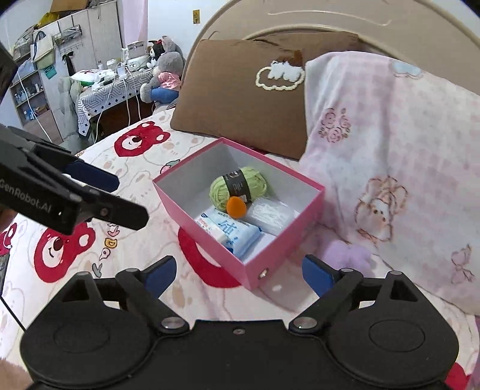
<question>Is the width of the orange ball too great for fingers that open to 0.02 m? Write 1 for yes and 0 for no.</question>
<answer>1</answer>
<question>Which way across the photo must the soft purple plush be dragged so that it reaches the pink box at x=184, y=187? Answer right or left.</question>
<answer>Left</answer>
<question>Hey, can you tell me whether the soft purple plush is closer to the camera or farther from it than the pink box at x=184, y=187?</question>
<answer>Closer</answer>
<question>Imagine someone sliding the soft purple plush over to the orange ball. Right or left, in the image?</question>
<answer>Left</answer>
